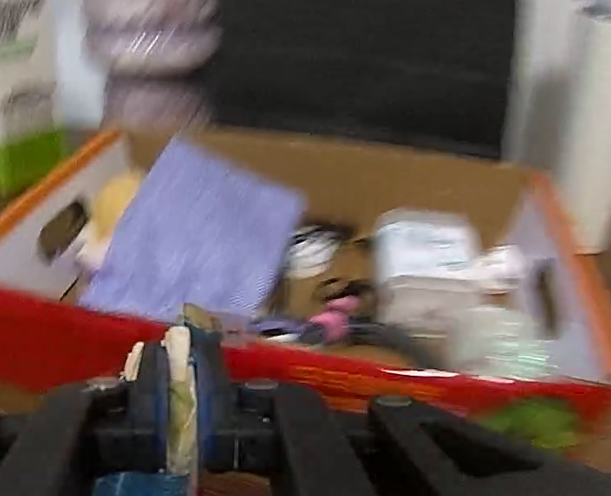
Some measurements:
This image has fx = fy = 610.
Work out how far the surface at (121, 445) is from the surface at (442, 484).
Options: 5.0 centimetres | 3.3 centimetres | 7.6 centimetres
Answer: 5.0 centimetres
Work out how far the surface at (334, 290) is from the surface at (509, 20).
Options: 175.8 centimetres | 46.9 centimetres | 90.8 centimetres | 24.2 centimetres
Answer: 24.2 centimetres
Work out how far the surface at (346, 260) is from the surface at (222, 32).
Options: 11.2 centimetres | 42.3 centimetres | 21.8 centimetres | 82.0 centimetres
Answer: 21.8 centimetres
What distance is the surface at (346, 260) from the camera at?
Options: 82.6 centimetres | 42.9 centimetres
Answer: 42.9 centimetres
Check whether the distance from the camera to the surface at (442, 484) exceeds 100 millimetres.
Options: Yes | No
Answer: No
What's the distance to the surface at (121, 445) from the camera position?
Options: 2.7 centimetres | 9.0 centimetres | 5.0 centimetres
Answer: 9.0 centimetres
